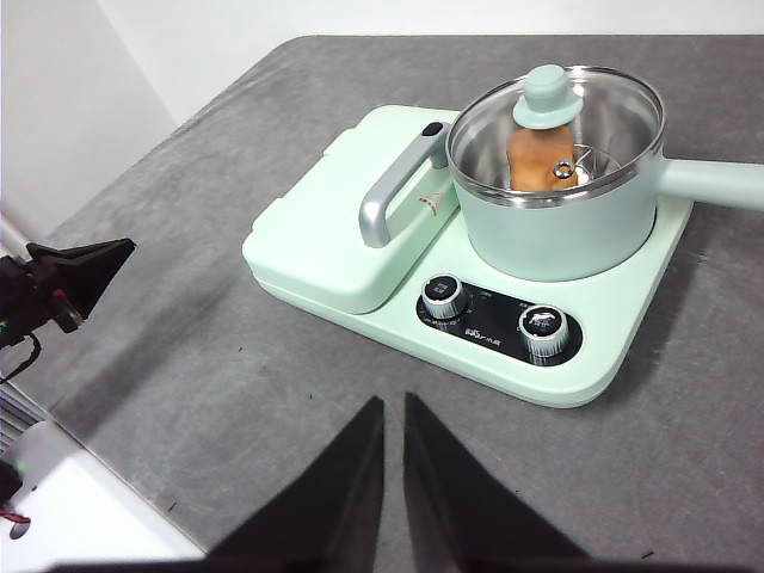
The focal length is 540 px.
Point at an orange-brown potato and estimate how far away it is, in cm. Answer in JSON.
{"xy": [534, 149], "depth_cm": 40.0}
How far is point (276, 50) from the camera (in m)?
1.062
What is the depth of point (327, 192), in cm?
53.3
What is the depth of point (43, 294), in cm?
47.0
